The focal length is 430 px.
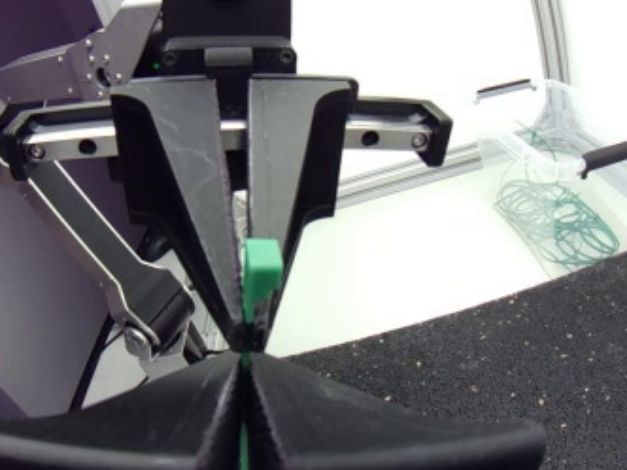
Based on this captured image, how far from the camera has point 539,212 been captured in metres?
0.480

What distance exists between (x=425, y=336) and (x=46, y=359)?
1.504 metres

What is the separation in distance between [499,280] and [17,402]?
1519mm

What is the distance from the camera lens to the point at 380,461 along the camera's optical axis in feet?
0.132

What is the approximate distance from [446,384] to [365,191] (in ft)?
1.479

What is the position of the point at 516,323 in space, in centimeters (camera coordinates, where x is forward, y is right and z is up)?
(44.7, 23.6, -9.8)

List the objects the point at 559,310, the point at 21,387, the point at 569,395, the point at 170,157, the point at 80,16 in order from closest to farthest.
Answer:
the point at 170,157 < the point at 569,395 < the point at 559,310 < the point at 21,387 < the point at 80,16

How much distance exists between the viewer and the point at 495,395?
38.1cm

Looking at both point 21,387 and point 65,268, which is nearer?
point 21,387

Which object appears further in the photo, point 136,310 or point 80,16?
point 80,16

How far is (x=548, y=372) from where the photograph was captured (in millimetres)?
380

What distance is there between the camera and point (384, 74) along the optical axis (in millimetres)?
722

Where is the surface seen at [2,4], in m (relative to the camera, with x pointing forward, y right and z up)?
(1.480, -1.476, 1.177)

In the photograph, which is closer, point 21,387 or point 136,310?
point 136,310

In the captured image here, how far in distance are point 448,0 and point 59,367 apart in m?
1.744

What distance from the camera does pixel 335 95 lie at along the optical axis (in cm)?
13.0

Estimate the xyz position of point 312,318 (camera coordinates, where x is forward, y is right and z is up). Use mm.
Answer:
(576, 0, -112)

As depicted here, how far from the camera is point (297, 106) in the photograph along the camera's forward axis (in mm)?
118

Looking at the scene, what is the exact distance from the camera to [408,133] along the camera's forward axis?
6.02 inches

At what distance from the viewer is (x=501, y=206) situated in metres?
0.642

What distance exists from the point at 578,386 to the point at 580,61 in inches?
24.00

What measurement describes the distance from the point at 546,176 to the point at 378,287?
0.906 feet

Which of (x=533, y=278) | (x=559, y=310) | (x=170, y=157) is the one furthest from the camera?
(x=533, y=278)
